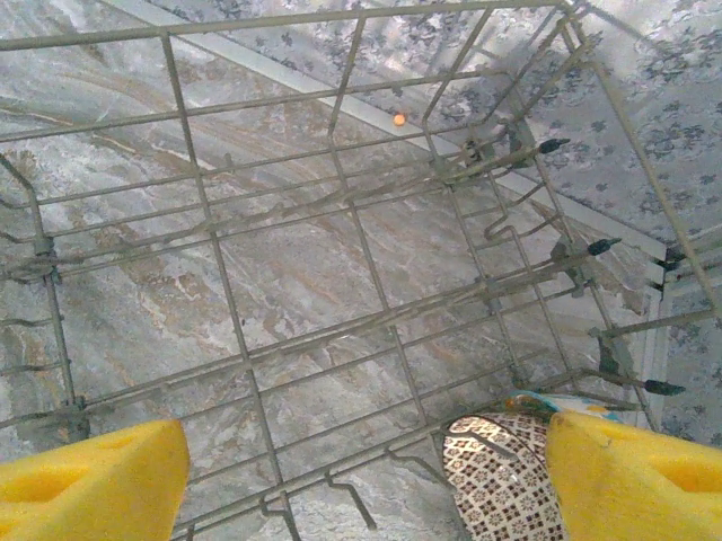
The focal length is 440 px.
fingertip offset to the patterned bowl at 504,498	10.2 cm right / 21.0 cm down / 14.5 cm forward
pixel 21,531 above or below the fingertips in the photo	below
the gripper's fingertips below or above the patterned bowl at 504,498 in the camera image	above
